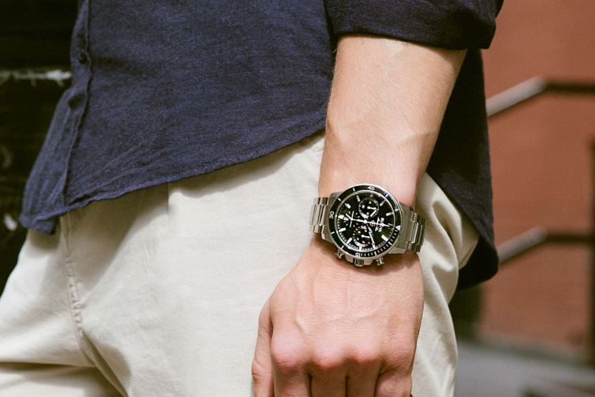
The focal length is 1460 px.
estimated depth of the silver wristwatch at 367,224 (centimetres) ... 87.6
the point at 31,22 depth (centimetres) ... 123.6
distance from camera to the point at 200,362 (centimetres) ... 90.5
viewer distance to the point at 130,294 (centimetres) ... 93.9
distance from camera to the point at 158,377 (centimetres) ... 92.3
